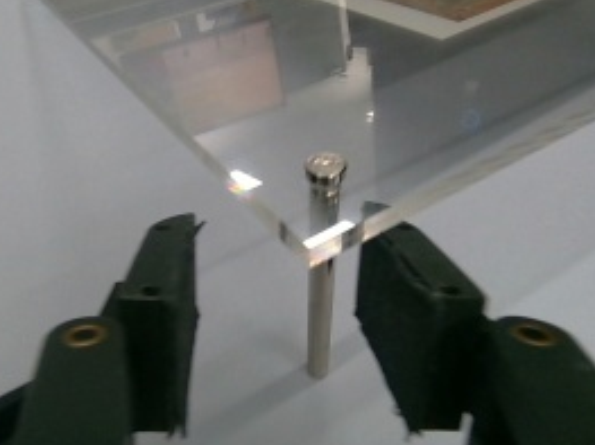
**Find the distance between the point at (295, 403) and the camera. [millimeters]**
Roughly 130 mm.

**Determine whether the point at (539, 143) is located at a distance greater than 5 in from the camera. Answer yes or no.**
Yes.

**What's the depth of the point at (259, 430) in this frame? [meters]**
The point at (259, 430) sits about 0.125 m away.

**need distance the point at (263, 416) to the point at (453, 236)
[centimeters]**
About 8.8 cm.

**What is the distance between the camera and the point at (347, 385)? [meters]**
The depth is 0.135 m.

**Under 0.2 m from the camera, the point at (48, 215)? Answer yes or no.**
Yes.

